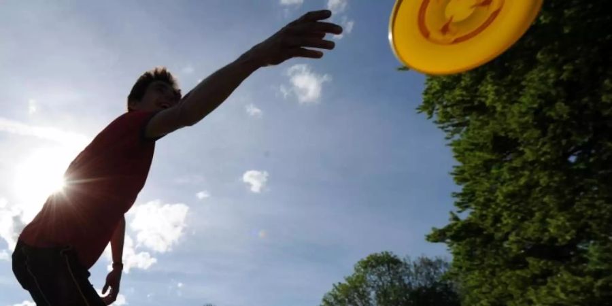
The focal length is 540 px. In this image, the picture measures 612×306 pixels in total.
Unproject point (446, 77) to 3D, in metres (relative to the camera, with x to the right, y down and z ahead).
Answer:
(4.00, -2.14, 15.27)

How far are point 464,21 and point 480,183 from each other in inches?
372

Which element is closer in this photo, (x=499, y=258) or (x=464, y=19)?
(x=464, y=19)

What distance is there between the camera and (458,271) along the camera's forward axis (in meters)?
15.4

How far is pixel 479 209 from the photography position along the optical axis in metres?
14.3

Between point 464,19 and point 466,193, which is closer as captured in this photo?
point 464,19

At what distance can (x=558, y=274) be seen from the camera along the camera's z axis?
1278cm

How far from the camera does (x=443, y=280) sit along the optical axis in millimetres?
16062

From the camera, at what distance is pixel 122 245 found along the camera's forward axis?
387 centimetres

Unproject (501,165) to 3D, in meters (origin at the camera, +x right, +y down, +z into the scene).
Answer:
(5.11, 0.33, 14.01)

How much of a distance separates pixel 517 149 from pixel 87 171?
12.7m

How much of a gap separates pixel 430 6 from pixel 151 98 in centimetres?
338

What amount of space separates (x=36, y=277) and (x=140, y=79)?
1.42 m

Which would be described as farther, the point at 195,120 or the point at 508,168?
the point at 508,168

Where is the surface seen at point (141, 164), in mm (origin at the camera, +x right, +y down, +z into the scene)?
(-847, 58, 2764)

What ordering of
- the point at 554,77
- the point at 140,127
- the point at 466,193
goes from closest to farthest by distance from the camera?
the point at 140,127, the point at 554,77, the point at 466,193

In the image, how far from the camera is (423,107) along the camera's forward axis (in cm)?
1598

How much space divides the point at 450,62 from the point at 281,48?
3808mm

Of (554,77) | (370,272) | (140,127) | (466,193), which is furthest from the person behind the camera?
(370,272)

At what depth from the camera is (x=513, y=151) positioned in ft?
45.7

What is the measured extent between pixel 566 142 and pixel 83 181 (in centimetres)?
1225

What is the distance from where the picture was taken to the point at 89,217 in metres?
2.71

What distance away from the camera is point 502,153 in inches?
555
